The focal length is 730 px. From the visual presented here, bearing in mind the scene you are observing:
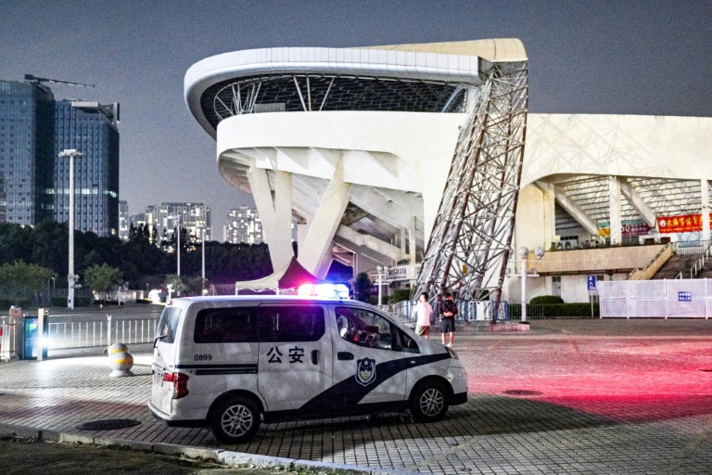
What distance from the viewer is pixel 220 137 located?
5475 cm

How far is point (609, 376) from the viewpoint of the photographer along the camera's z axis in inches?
553

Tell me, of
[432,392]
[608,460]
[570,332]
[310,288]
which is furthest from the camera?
[310,288]

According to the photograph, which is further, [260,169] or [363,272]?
[363,272]

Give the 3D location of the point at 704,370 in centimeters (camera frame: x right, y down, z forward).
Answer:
(699, 267, 1472)

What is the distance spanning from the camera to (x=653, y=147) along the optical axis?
44.3 metres

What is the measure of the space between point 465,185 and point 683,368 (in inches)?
869

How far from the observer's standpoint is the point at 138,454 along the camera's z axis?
8.13 metres

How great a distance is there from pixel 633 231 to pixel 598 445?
1979 inches

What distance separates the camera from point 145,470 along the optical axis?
7250 mm

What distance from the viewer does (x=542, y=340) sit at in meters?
23.6

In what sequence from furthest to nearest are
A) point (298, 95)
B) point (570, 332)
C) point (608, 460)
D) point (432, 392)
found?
point (298, 95)
point (570, 332)
point (432, 392)
point (608, 460)

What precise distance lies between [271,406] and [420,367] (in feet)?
6.71

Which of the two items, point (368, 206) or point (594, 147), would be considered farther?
point (368, 206)

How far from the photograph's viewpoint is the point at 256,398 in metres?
8.73

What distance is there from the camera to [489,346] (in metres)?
21.5

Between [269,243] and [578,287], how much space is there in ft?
76.6

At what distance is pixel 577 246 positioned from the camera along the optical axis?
4656 centimetres

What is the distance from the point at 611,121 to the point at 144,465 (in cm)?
4247

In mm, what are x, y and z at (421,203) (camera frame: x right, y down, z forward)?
(4683, -2425, 52562)

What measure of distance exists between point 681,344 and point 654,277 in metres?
21.3

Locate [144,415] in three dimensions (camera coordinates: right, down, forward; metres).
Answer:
(-3.04, 2.55, 10.52)

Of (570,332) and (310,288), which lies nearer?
(570,332)
